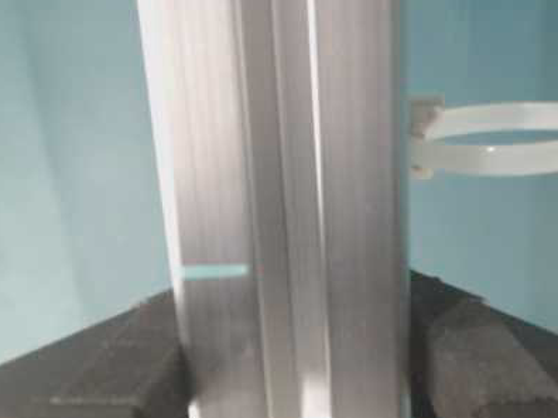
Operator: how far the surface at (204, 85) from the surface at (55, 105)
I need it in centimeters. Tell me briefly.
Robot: The Euclidean distance from the surface at (204, 85) to the surface at (55, 105) measures 35.4 cm.
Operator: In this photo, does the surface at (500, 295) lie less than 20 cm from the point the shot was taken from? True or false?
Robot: False.
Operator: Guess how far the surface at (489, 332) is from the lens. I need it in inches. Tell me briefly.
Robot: Measured from the camera, the surface at (489, 332) is 4.1 in away.
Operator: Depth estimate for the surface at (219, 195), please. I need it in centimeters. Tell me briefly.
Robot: The surface at (219, 195) lies at roughly 11.0 cm from the camera.
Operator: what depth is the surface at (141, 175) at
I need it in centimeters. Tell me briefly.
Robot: In camera coordinates, the surface at (141, 175) has a depth of 45.5 cm.
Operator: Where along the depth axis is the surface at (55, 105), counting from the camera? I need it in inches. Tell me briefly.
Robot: From the lens, the surface at (55, 105) is about 17.5 in away.
